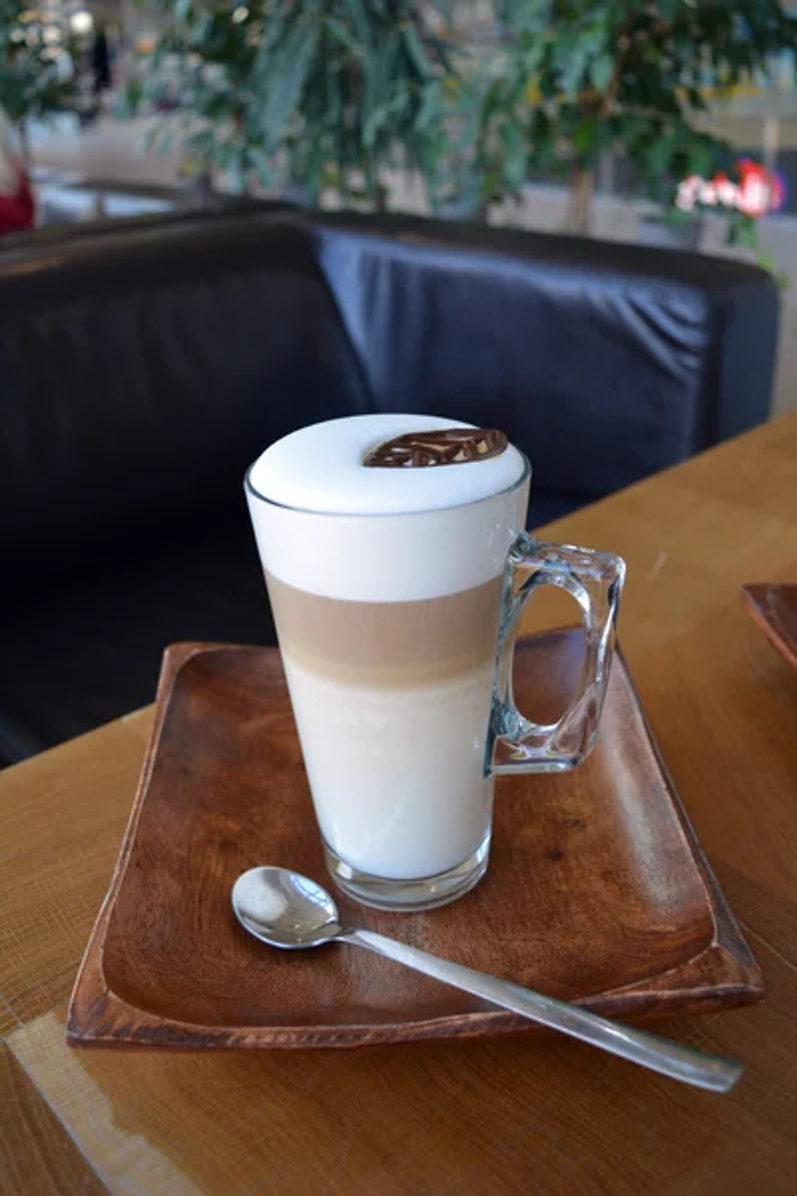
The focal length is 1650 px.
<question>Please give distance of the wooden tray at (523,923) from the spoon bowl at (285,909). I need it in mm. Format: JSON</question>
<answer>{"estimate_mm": 68}</answer>
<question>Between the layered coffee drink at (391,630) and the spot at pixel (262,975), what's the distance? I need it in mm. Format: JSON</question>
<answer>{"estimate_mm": 102}</answer>
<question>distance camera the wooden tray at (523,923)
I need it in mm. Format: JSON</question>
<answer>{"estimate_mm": 475}</answer>
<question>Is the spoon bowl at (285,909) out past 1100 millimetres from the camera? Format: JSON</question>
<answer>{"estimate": false}</answer>
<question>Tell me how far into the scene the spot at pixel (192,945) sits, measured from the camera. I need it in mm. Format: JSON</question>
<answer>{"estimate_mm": 465}</answer>
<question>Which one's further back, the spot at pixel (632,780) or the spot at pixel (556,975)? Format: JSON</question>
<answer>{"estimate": "spot at pixel (632,780)"}</answer>
